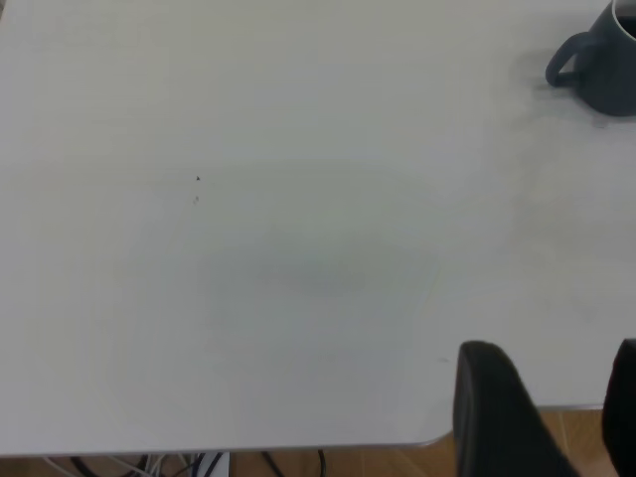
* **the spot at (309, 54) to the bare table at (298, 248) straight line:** 21 centimetres
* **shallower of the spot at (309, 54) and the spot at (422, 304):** The spot at (422, 304)
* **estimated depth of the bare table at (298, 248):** 51 centimetres
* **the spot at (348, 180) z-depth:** 54 centimetres
